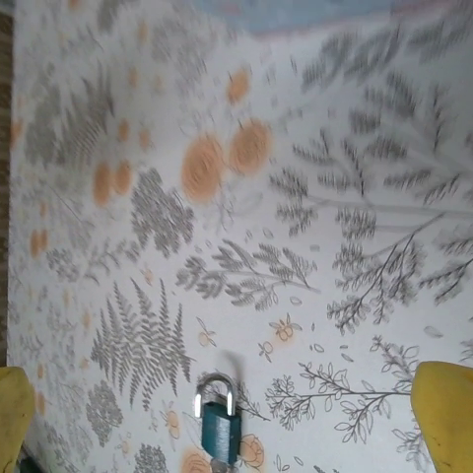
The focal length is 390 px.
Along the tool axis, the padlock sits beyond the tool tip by 74 millimetres.
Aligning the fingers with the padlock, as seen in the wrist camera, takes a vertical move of 105 millimetres down.
